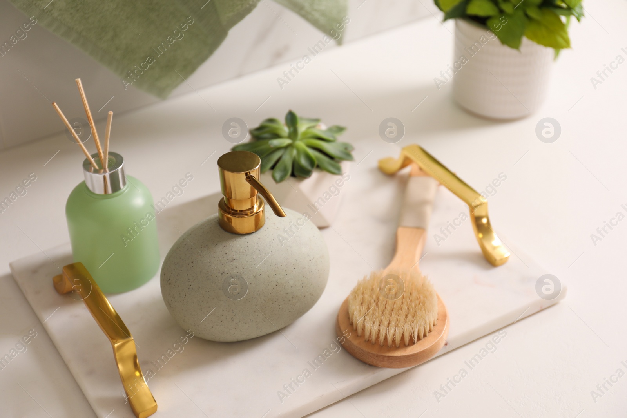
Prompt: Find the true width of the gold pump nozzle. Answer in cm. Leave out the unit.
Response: 3.3

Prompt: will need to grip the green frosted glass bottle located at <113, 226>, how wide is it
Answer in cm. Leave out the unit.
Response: 6.5

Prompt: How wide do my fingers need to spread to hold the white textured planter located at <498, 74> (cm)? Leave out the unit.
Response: 10.0

